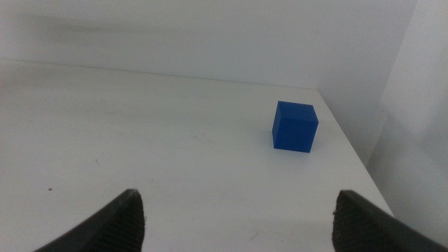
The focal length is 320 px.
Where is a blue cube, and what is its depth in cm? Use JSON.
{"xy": [294, 126], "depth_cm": 43.1}
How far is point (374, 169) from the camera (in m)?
0.691
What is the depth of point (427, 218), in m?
0.522
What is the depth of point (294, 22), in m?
0.603
